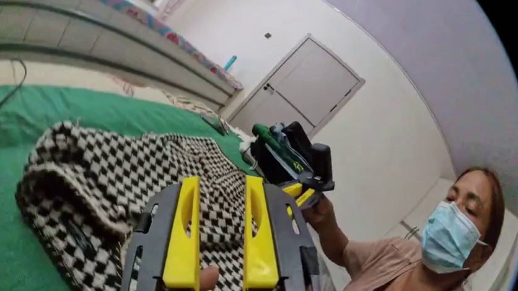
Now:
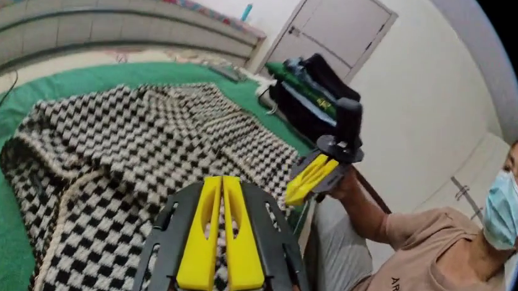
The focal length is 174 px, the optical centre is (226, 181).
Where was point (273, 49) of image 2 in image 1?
[247, 101]
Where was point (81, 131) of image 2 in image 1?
[117, 178]
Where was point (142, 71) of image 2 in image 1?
[153, 113]
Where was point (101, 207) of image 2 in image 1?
hidden
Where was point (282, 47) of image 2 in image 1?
[256, 101]
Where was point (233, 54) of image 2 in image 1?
[211, 100]
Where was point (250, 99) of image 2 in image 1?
[236, 154]
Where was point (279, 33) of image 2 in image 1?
[255, 88]
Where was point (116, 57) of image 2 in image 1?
[123, 87]
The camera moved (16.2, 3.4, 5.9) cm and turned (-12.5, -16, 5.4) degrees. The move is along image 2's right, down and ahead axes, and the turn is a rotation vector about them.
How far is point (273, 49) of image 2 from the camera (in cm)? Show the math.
Same point in image 1: (247, 101)
Lens distortion: too large to triangulate
Depth ≈ 203.1 cm
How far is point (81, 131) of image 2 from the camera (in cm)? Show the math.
Same point in image 1: (117, 178)
Lens distortion: too large to triangulate
Depth ≈ 25.4 cm
